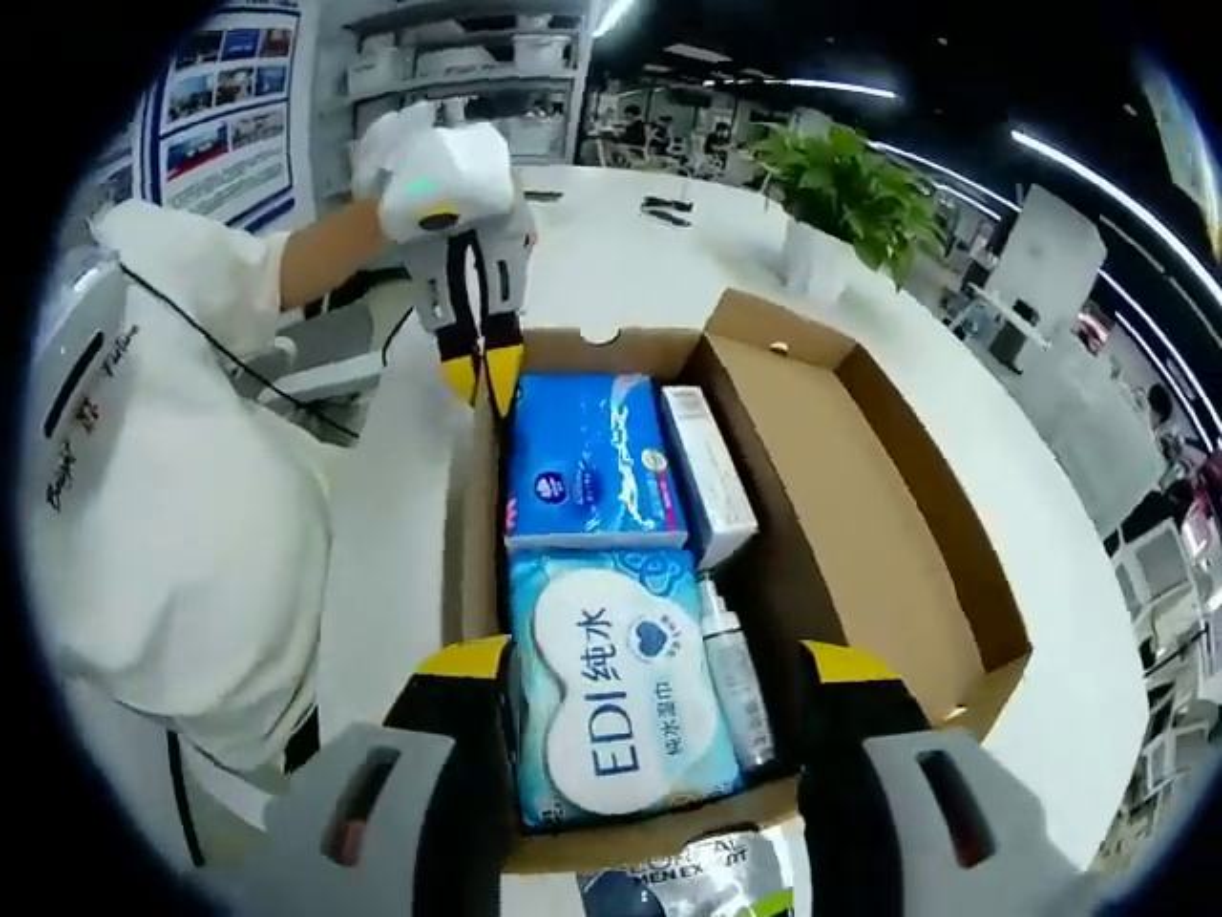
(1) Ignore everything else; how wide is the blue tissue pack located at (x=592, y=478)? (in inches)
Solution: Approx. 4 inches.
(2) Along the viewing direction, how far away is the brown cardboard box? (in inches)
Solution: Approx. 8 inches.
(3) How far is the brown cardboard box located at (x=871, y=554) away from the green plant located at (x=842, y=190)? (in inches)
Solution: Approx. 23 inches.
